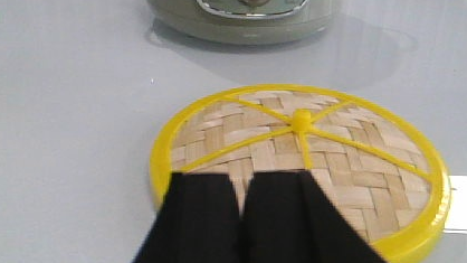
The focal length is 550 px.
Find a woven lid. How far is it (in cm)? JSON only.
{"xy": [381, 172], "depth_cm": 38.2}
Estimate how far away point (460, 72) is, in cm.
61.0
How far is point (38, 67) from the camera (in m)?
0.566
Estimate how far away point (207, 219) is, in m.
0.095
